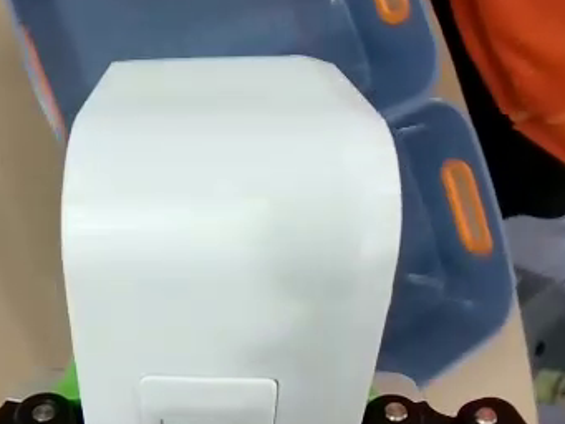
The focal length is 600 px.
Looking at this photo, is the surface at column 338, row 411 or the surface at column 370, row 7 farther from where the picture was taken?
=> the surface at column 370, row 7
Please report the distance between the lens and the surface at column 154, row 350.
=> 8.2 cm
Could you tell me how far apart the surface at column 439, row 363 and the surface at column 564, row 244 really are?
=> 165.8 cm
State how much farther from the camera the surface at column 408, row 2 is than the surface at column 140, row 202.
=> 36.5 cm
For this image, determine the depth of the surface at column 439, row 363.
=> 46.0 cm
